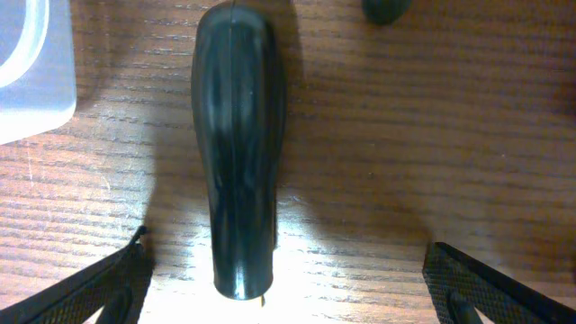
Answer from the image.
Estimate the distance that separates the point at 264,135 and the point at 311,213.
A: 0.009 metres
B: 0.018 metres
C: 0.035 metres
C
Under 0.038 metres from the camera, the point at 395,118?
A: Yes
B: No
B
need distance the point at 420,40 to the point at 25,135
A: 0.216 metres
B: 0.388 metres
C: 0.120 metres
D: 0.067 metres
C
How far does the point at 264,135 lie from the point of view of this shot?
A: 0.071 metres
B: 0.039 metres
A
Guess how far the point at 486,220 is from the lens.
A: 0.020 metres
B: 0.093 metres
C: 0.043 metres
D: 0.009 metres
B
